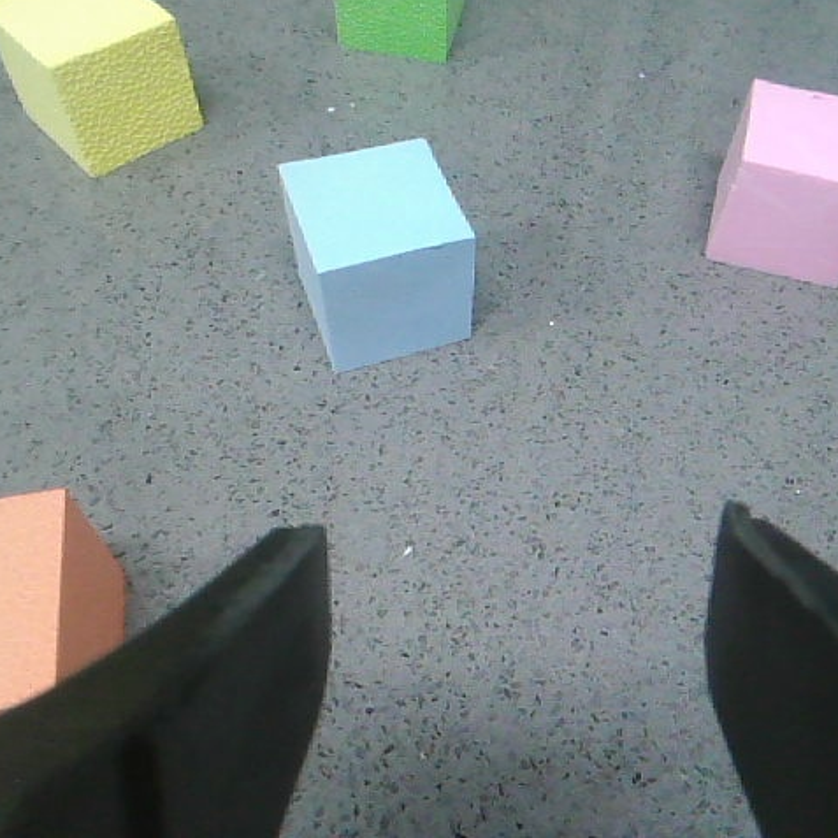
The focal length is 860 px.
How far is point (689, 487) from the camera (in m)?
0.333
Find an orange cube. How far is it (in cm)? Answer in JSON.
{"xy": [27, 591], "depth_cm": 22.8}
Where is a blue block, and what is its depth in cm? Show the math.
Location: (380, 248)
Opposite edges: (364, 149), (408, 354)
Size in pixels = sqrt((408 - 364)^2 + (354 - 149)^2) = 210 px
True size: about 8.3 cm
Distance = focal length * true size / size in pixels = 860 * 8.3 / 210 = 34.0 cm
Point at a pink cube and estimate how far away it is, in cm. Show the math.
Location: (801, 180)
Opposite edges: (784, 275), (826, 94)
Size in pixels = sqrt((826 - 784)^2 + (275 - 94)^2) = 186 px
True size: about 8.2 cm
Distance = focal length * true size / size in pixels = 860 * 8.2 / 186 = 37.9 cm
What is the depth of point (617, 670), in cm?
28.9
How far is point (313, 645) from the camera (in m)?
0.107
